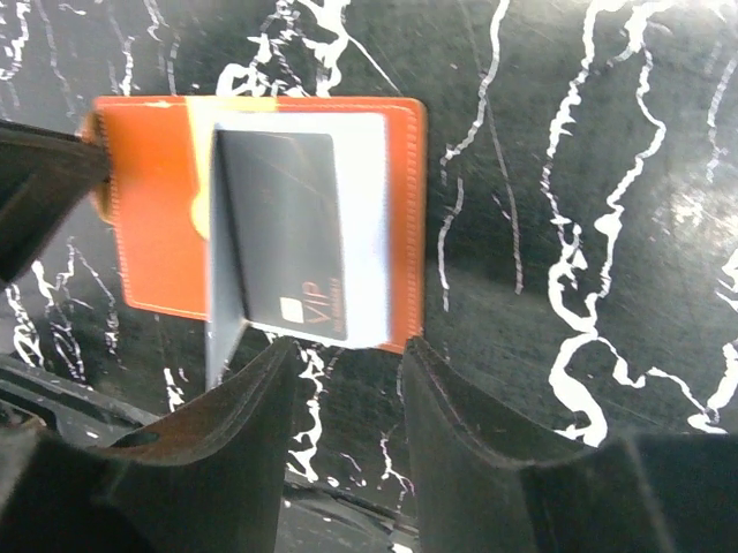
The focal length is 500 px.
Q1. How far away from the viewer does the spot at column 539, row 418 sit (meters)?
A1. 0.208

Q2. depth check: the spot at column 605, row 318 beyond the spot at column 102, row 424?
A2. No

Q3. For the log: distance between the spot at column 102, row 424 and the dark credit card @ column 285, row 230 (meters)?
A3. 0.256

